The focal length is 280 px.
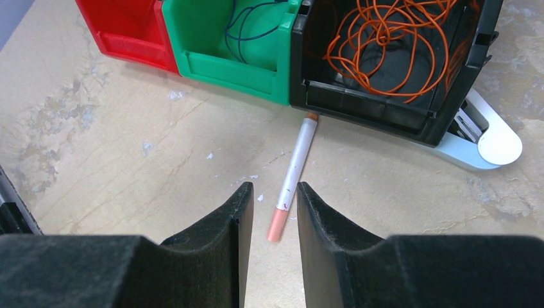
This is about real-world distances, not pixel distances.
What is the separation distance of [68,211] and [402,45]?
1.372 ft

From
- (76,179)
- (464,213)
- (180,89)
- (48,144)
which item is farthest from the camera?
(48,144)

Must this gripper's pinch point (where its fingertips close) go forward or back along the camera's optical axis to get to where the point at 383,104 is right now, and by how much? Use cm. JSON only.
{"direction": "forward", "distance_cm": 5.5}

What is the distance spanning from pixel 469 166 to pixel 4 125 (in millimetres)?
584

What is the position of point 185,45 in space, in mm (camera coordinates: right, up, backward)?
(-85, 106, -258)

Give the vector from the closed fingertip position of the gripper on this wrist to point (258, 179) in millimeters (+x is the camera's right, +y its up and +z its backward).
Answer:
(-17, -6, -124)

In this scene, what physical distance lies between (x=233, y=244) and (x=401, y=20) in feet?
0.794

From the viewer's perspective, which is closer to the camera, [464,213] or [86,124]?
[464,213]

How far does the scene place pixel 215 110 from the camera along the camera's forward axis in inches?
11.78

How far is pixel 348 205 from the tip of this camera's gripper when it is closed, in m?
0.117

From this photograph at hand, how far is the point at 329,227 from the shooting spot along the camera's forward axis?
8.5cm

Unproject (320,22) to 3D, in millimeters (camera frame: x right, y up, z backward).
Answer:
(33, 104, -212)

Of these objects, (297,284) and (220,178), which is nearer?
(297,284)

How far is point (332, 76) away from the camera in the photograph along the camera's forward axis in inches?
9.55

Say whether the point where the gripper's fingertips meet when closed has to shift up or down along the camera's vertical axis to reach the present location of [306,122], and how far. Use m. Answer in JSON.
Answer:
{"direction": "up", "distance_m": 0.048}

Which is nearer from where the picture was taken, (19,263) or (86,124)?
(19,263)

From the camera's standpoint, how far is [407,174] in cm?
23.4

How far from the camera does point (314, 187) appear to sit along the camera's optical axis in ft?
0.840

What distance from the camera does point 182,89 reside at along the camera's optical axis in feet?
1.038

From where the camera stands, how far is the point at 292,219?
25.8cm

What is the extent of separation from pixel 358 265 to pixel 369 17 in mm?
243

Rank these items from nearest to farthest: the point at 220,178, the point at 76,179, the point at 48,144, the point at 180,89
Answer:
the point at 220,178 < the point at 180,89 < the point at 76,179 < the point at 48,144

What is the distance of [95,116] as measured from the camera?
352mm

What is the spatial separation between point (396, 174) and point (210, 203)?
18.0 cm

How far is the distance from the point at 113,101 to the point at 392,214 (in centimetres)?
34.4

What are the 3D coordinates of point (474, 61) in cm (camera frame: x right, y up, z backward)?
(11.5, 5.6, -16.0)

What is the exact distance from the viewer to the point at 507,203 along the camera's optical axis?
210 mm
